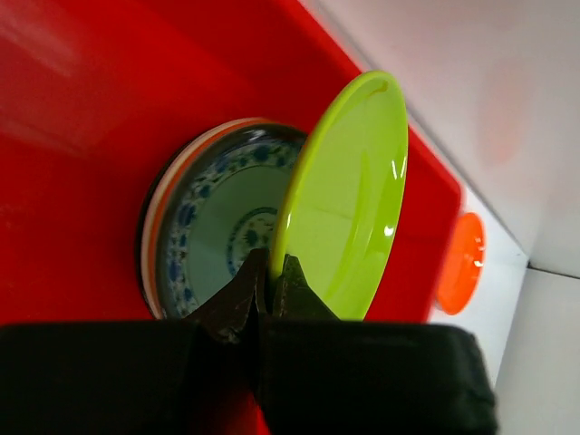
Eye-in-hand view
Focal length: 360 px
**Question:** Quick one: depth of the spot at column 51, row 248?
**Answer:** 178 mm.

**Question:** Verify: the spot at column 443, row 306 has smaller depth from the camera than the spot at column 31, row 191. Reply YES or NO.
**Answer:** NO.

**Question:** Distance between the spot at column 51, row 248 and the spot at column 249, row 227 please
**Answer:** 101 mm.

